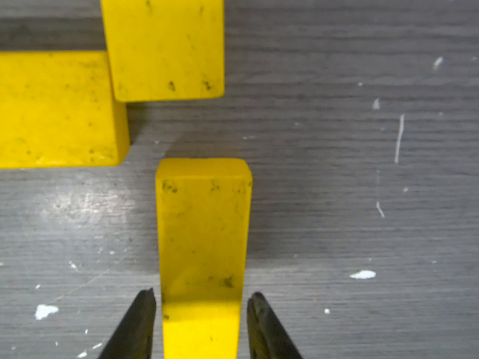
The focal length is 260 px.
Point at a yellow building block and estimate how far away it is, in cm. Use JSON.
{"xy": [203, 189], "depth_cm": 7.5}
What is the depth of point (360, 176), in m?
0.094
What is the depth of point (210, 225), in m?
0.079
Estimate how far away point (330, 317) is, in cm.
11.6
